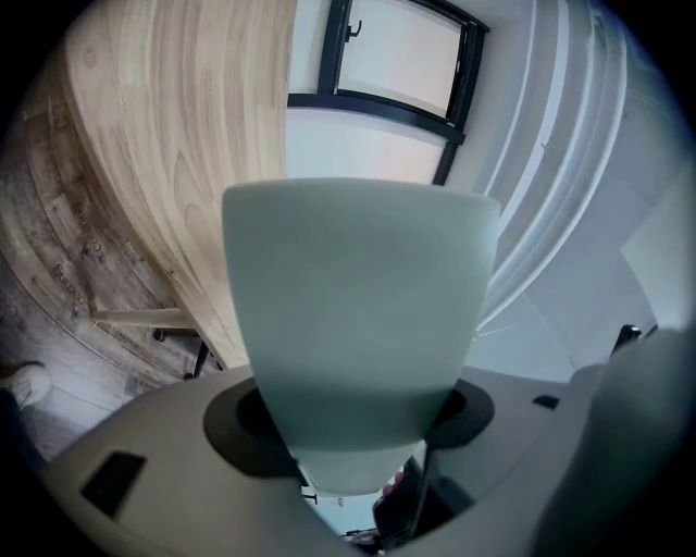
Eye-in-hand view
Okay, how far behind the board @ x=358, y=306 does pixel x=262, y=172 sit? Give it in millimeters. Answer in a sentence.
Depth-wise, pixel x=262, y=172 exceeds the board @ x=358, y=306 by 309mm.
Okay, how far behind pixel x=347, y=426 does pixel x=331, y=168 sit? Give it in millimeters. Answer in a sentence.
Depth-wise, pixel x=331, y=168 exceeds pixel x=347, y=426 by 834mm.
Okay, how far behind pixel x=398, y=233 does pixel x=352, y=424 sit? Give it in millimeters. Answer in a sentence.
Depth-wise, pixel x=352, y=424 exceeds pixel x=398, y=233 by 21mm.
